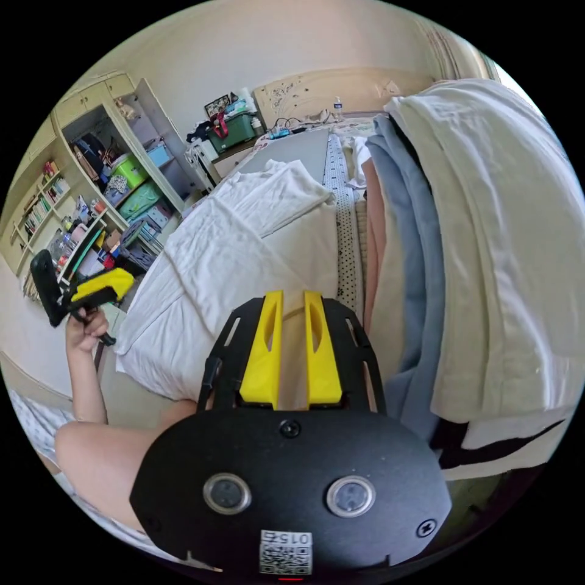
Using depth, how far is the spot at column 144, row 298 from the spot at column 250, row 289? Round it. Answer: The direct distance between the spot at column 144, row 298 and the spot at column 250, row 289 works out to 41 cm.
what is distance of the spot at column 250, row 289 to the camera
Round it. Answer: The range from the camera to the spot at column 250, row 289 is 29 cm.
Distance from camera: which is greater, the spot at column 173, row 342 or the spot at column 227, row 220? Answer: Comparing the spot at column 227, row 220 and the spot at column 173, row 342, the more distant object is the spot at column 227, row 220.
